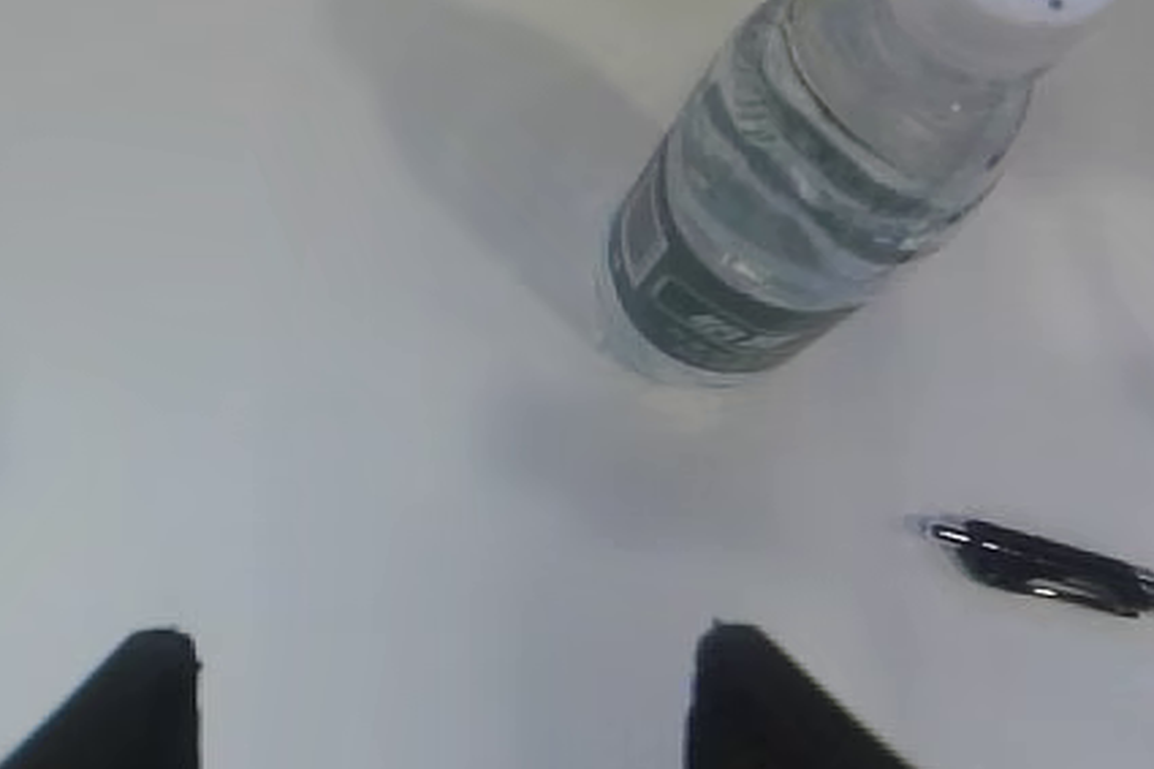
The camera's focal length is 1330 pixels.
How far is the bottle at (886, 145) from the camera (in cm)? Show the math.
Actual span ≈ 5.5 cm
Edges: (753, 12), (962, 221)
Span in pixels = sqrt((962 - 753)^2 + (221 - 12)^2) = 296 px
Distance = focal length * actual span / span in pixels = 1330 * 5.5 / 296 = 24.7 cm
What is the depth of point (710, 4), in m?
0.388
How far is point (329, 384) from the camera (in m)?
0.346
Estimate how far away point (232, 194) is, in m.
0.356
